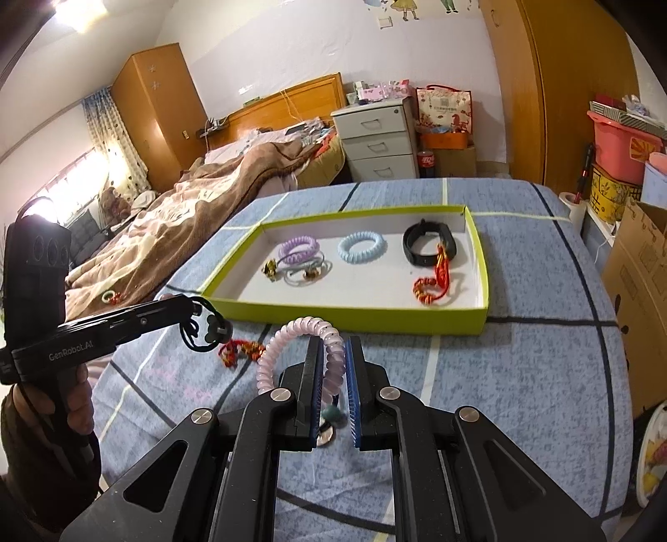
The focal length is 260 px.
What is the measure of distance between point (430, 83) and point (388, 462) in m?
1.84

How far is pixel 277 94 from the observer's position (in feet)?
5.05

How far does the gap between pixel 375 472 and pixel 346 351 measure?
0.09 meters

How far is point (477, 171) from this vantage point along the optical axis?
145.3cm

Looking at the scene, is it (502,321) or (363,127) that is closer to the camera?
(502,321)

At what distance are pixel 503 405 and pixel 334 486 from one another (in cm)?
12.1

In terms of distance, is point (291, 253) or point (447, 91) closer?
point (291, 253)

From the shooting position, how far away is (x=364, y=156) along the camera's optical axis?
1.31 metres

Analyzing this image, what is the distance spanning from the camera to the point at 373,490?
11.5 cm

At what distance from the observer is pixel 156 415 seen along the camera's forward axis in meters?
0.19

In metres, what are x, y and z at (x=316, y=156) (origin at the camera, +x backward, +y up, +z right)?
(-1.200, 0.627, -0.080)

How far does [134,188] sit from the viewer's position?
2.00 m

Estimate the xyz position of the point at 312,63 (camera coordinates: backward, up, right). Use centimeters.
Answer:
(-135.6, 156.7, -14.3)

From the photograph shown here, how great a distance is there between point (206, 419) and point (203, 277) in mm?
336

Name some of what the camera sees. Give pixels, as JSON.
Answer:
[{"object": "pink coil tie", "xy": [292, 346]}]

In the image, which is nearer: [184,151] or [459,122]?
[459,122]

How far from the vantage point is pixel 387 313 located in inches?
7.08

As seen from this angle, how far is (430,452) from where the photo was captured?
0.05m
